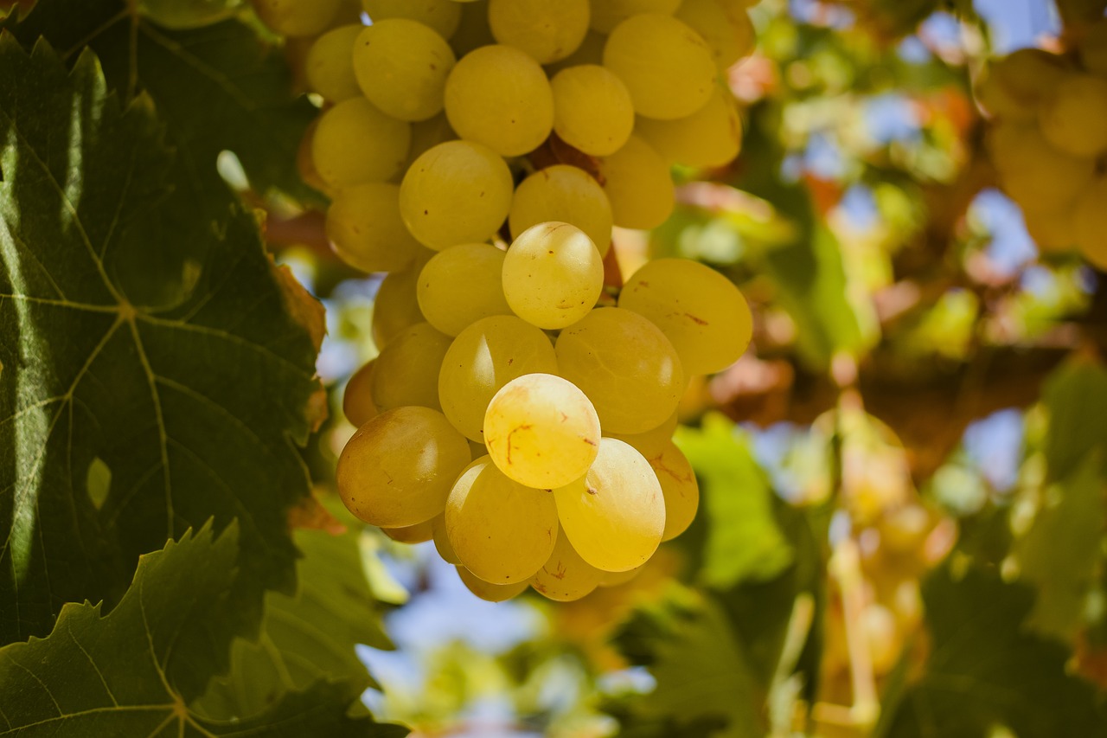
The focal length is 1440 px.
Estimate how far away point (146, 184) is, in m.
0.257
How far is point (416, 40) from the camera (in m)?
0.248
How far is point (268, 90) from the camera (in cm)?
30.1
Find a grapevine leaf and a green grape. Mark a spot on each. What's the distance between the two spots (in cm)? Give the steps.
Grapevine leaf: at (303, 631), depth ~ 31.3 cm
Green grape: at (401, 466), depth ~ 21.7 cm
Difference in the image plane ~ 5.3 cm
Depth difference = 31.3 - 21.7 = 9.6 cm
Distance = sqrt(difference in the image plane**2 + depth difference**2) = sqrt(5.3**2 + 9.6**2) = 11.0 cm
